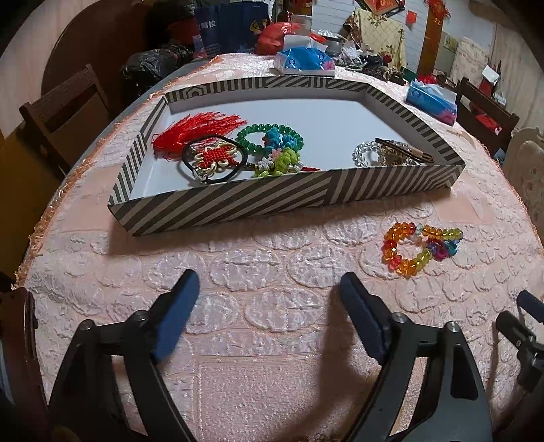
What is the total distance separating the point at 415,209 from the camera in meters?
0.154

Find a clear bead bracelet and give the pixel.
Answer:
(366,153)

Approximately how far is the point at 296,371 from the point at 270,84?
1.088 ft

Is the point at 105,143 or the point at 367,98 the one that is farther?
the point at 367,98

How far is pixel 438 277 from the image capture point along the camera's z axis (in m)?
0.115

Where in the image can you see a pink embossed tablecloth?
[272,306]

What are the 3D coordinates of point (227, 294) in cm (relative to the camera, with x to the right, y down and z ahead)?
(-2.4, 4.1, 11.4)

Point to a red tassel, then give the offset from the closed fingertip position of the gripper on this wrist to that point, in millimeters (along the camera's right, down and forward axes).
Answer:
(197,131), offset (-80, -137, 80)

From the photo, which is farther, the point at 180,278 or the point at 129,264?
the point at 129,264

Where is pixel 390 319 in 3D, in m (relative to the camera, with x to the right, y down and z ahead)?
(0.050, 0.040, 0.069)

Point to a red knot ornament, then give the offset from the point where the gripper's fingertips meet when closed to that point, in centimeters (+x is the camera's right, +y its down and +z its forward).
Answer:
(216, 157), offset (-4.6, -9.2, 4.4)

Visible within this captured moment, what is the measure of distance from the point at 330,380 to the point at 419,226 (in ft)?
0.418

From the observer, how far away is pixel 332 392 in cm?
8.0

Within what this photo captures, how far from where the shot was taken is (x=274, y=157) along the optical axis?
0.161 meters

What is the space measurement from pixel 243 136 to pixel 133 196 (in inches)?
4.76

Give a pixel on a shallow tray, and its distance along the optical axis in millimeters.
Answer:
(238,204), 130 millimeters

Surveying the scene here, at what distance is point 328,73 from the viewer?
0.396 metres

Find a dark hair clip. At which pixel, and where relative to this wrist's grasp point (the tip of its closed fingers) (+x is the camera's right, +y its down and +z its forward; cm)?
(405,150), offset (13.5, -10.7, 3.6)

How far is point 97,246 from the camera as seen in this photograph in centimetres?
12.9

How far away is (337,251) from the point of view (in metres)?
0.132

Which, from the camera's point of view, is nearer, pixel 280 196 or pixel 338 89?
pixel 280 196

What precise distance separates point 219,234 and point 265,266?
0.039 m

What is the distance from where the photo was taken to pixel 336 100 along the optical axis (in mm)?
285
